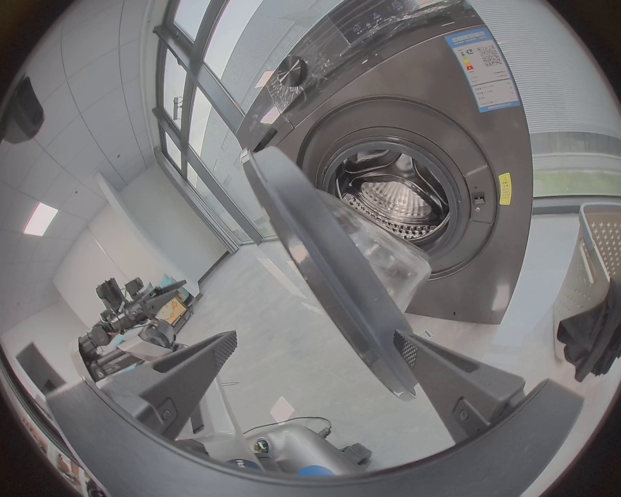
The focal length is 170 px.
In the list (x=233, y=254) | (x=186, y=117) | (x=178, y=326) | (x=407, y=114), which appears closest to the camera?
(x=407, y=114)

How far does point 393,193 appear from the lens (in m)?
0.575

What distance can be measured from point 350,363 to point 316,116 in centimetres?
76.1

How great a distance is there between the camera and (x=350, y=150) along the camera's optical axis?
281mm

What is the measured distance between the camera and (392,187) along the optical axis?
56.6 centimetres

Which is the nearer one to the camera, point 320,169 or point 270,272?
point 320,169

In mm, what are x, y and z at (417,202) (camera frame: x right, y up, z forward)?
(388, 169, 534)

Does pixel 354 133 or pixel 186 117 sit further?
pixel 186 117

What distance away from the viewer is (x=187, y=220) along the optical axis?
2.864 meters

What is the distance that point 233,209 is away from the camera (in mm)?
2360

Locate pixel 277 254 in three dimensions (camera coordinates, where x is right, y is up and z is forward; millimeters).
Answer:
(-383, -66, 1872)

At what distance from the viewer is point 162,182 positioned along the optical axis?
251.2 cm

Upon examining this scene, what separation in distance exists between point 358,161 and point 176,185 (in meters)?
3.516

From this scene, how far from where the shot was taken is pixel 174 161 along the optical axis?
7.925ft

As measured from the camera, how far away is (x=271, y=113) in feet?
0.953

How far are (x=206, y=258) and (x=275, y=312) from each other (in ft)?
9.078

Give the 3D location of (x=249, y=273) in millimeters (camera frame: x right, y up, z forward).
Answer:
(-752, -296, 1960)

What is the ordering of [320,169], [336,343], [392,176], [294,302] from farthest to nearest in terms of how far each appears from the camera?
[294,302]
[336,343]
[392,176]
[320,169]

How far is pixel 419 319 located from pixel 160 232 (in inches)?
153.89

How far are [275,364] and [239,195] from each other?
205.8 centimetres

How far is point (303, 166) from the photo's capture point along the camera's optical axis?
370 mm

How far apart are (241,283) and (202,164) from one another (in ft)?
5.834

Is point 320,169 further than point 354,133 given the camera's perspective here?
Yes
